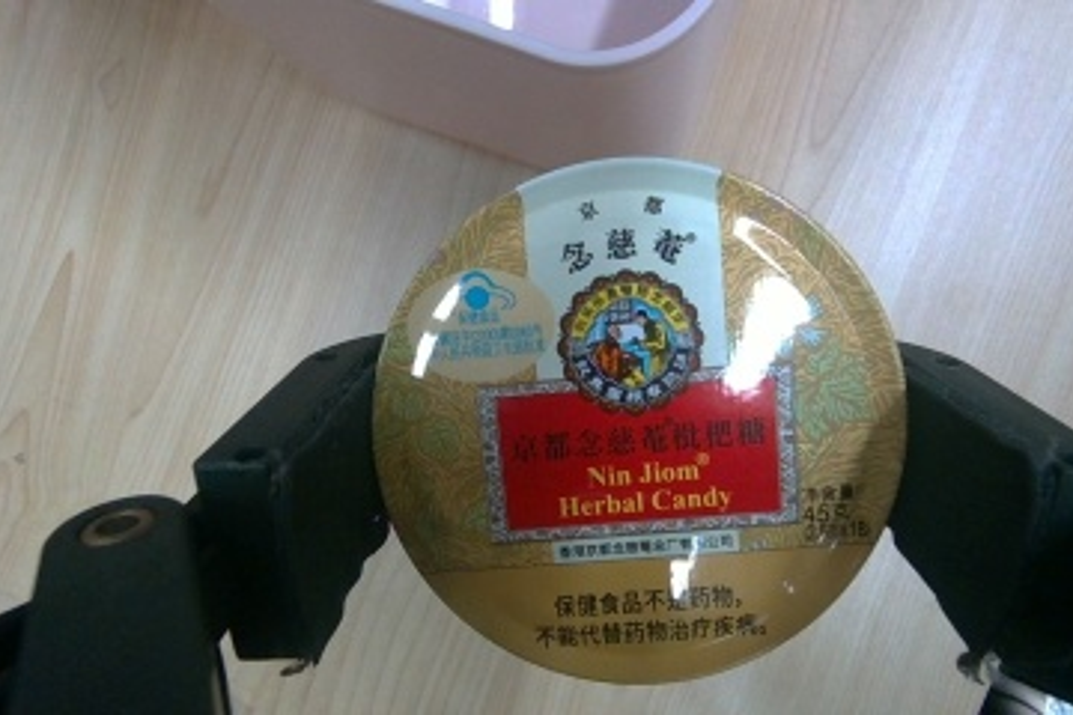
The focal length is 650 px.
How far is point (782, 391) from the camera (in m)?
0.082
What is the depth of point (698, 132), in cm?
24.0
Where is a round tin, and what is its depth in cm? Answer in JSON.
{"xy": [639, 418], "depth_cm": 8.2}
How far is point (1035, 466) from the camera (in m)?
0.064
